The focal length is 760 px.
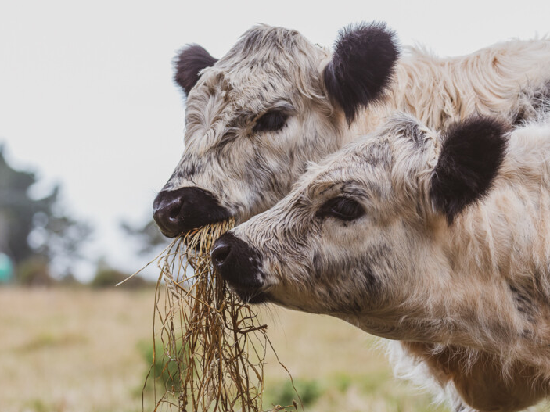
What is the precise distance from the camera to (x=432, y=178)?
3.63 metres

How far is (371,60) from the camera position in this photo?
4968 millimetres

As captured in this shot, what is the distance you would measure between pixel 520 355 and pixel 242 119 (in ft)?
7.30

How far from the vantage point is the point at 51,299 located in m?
17.5

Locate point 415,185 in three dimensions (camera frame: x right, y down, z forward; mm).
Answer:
(686, -99, 3691)

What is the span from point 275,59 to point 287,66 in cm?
10

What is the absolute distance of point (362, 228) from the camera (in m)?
3.70

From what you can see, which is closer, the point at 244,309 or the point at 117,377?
the point at 244,309

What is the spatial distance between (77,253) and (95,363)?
46.9 metres

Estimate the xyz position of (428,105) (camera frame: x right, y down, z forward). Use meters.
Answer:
(1.07, -0.70, 5.26)

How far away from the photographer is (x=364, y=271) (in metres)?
3.70

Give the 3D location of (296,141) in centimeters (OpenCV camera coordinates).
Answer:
(14, -42, 499)

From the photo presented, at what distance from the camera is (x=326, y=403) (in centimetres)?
711

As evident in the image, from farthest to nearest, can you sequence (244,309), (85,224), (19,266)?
(85,224)
(19,266)
(244,309)

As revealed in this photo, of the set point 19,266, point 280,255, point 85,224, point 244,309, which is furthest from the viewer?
point 85,224

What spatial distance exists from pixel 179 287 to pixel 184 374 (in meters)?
0.53

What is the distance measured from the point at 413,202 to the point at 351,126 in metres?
1.51

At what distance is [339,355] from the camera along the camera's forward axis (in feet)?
34.7

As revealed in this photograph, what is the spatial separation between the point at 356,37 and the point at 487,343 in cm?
220

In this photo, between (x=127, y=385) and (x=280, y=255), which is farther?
(x=127, y=385)

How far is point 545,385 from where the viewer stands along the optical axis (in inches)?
157

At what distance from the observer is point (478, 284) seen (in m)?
3.75

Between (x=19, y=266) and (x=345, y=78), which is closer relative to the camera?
(x=345, y=78)
